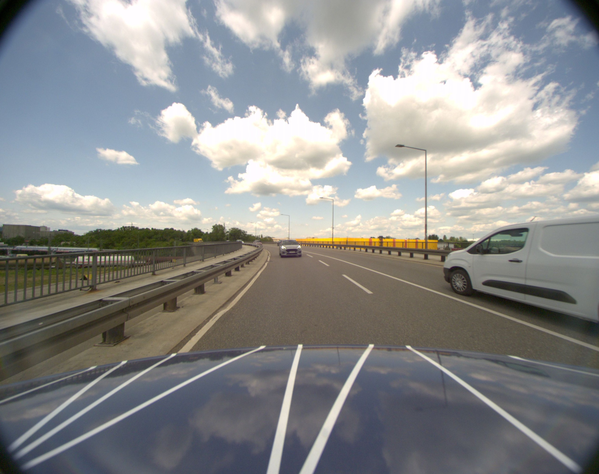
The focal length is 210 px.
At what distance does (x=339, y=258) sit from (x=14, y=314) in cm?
1519

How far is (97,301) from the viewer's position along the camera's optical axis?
16.5 ft

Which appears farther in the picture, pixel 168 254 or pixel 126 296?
pixel 168 254

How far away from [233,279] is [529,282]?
825 centimetres

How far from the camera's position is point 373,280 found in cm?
815

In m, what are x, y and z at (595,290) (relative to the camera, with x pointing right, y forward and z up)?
(4.08, 2.92, -0.71)

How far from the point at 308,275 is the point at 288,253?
24.7 ft

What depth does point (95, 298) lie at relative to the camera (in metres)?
5.33

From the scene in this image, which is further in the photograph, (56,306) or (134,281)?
(134,281)

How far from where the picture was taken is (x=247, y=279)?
28.4 ft

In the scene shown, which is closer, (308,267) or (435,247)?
(308,267)

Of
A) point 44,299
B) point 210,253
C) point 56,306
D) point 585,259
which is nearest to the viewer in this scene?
point 585,259

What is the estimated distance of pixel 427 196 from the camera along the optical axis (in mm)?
16852

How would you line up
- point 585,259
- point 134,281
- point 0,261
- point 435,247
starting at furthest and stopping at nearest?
point 0,261
point 435,247
point 134,281
point 585,259

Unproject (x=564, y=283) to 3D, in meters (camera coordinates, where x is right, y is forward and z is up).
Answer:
(4.09, 3.26, -0.68)

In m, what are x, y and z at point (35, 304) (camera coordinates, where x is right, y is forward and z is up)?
(-6.08, 4.81, -1.48)

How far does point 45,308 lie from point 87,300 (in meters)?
0.69

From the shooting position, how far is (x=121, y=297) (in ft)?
18.0

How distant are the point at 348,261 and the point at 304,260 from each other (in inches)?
137

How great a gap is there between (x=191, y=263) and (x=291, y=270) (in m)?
6.14

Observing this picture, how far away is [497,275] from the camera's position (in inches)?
171

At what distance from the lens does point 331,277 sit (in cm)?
897

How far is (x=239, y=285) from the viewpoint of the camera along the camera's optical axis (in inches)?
295
